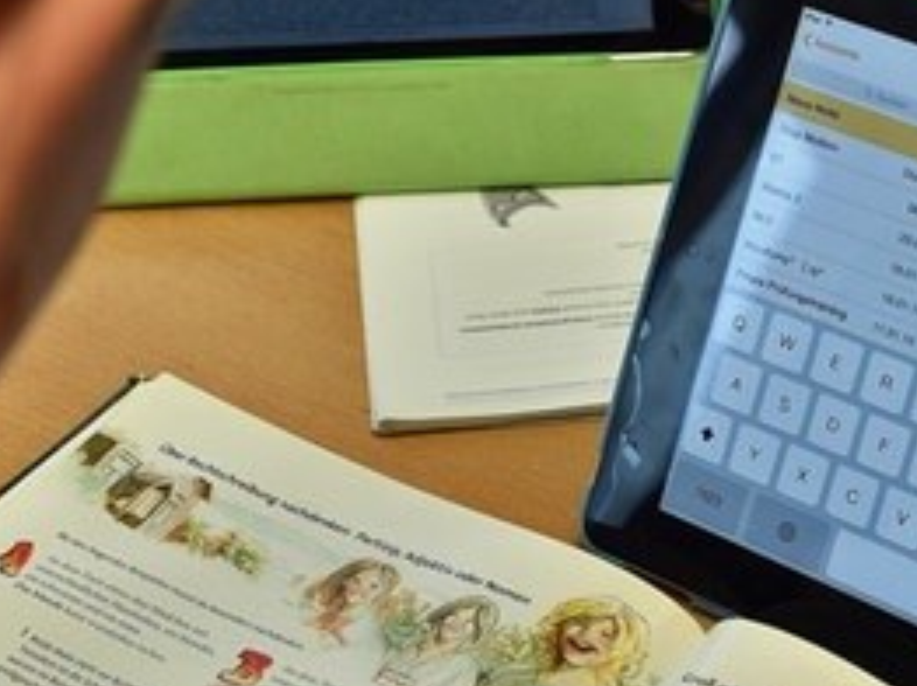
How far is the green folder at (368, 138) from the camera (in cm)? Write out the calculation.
Endpoints: (129, 138), (691, 112)
Physical size ≈ 23.4 cm
Size in the image = √((691 − 129)² + (138 − 112)²) = 563 px
Focal length ≈ 2070 px
Depth = focal length × physical size / size in the image = 2070 × 23.4 / 563 = 86.0 cm
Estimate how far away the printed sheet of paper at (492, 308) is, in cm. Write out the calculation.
Endpoints: (353, 225), (660, 225)
Physical size ≈ 12.5 cm
Size in the image = 660 − 353 = 307 px
Depth = focal length × physical size / size in the image = 2070 × 12.5 / 307 = 84.3 cm
